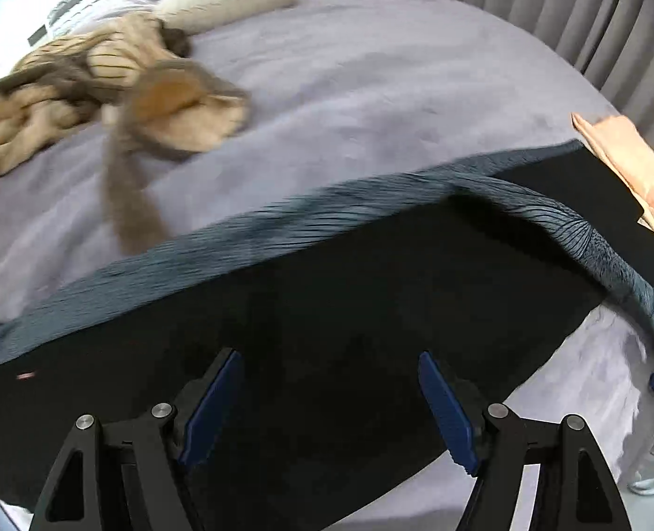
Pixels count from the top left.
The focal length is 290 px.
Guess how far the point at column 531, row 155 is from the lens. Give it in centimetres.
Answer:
about 21.4 cm
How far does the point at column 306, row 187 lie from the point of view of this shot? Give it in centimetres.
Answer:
about 19.5 cm
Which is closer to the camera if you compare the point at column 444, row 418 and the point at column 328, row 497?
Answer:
the point at column 444, row 418
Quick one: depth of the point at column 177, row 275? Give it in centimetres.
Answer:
about 16.9 cm
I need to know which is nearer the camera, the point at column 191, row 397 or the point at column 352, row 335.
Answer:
the point at column 191, row 397
